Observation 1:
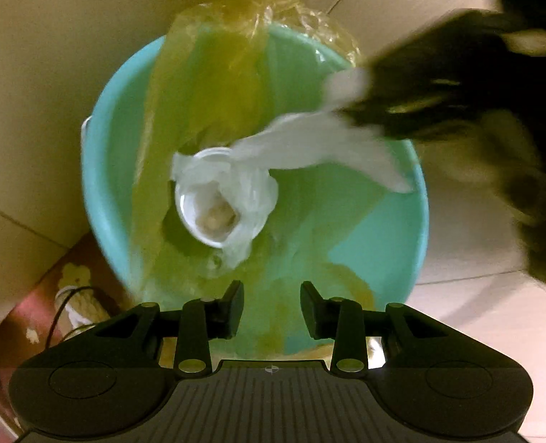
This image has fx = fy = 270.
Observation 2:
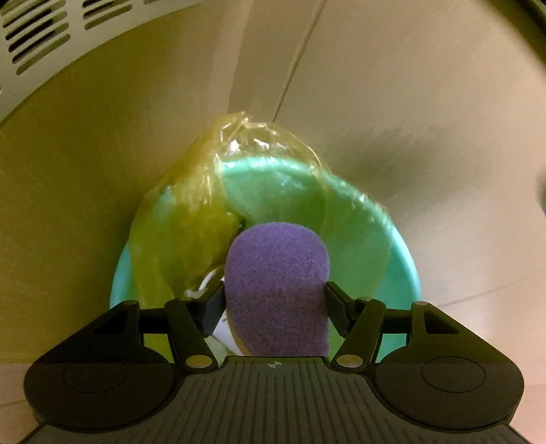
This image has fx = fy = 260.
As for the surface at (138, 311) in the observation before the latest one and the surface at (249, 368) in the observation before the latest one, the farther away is the surface at (138, 311) in the observation before the latest one.
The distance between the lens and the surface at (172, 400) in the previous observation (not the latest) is five centimetres.
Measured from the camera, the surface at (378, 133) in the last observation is twenty-two centimetres away.
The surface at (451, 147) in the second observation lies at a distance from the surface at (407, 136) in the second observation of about four centimetres.
